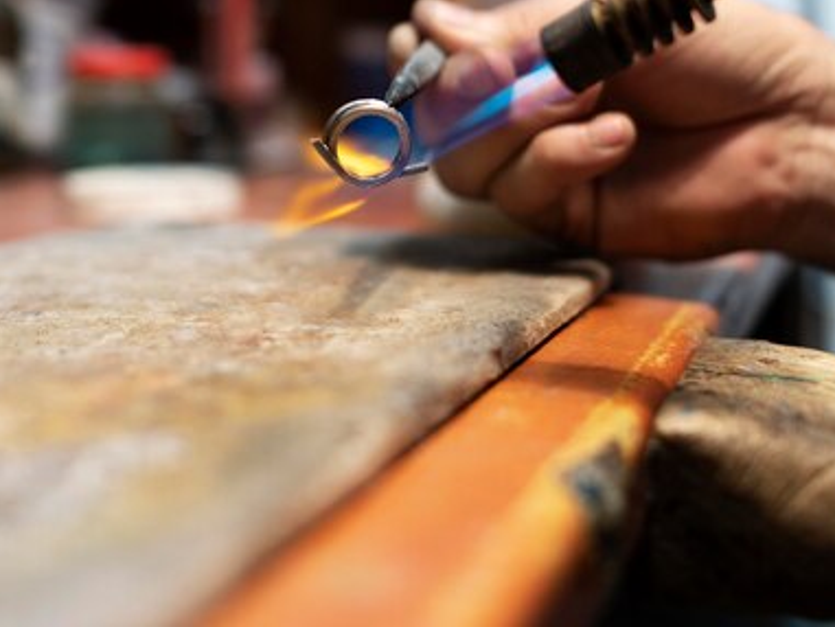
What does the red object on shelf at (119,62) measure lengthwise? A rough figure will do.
6 cm or so.

